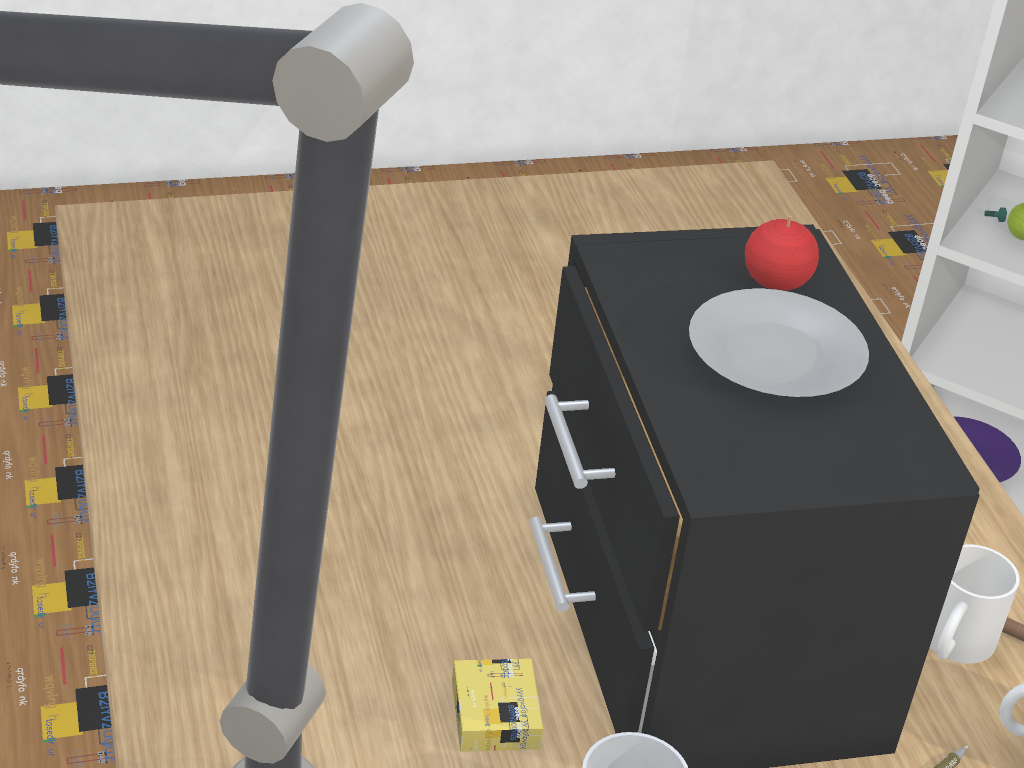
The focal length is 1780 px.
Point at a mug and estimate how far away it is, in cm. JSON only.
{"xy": [974, 614], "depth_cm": 157.2}
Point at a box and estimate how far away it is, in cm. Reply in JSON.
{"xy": [496, 705], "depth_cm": 148.6}
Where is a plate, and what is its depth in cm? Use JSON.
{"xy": [779, 342], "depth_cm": 146.5}
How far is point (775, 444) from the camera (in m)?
1.366
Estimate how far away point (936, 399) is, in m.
1.920
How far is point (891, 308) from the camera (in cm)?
356.9
